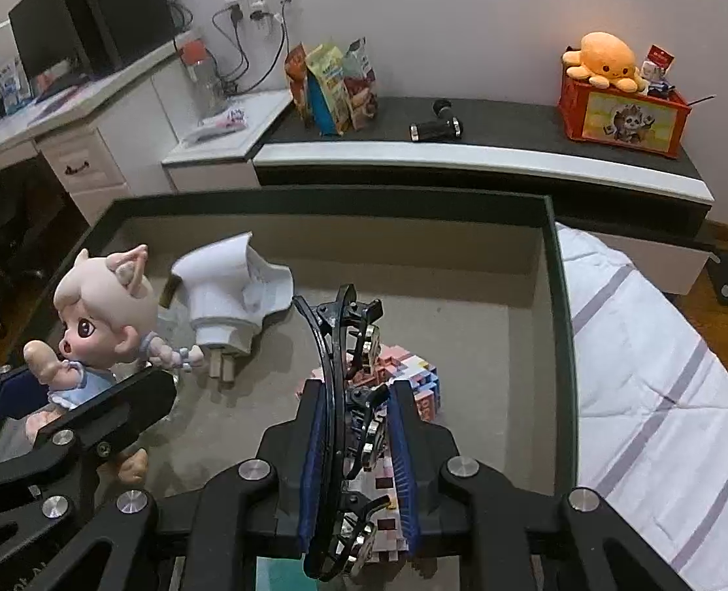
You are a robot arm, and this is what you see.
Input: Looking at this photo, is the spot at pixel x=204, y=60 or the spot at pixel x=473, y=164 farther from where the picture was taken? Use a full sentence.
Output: As for the spot at pixel x=204, y=60 and the spot at pixel x=473, y=164, the farther away is the spot at pixel x=204, y=60.
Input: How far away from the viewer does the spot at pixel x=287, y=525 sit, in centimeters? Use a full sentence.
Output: The camera is separated from the spot at pixel x=287, y=525 by 6.4 centimeters.
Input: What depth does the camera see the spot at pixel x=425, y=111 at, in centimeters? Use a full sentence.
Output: The range from the camera to the spot at pixel x=425, y=111 is 100.0 centimeters.
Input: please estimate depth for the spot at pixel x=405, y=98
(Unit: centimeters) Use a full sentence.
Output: The distance between the lens and the spot at pixel x=405, y=98 is 106.3 centimeters.
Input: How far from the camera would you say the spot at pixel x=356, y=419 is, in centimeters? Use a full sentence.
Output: Relative to the camera, the spot at pixel x=356, y=419 sits at a depth of 11.2 centimeters.
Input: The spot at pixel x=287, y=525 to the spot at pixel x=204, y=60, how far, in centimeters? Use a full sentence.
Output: A string stretched from the spot at pixel x=287, y=525 to the spot at pixel x=204, y=60 would measure 129.9 centimeters.
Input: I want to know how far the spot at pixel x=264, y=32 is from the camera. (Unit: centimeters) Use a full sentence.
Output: The distance between the lens and the spot at pixel x=264, y=32 is 99.9 centimeters.
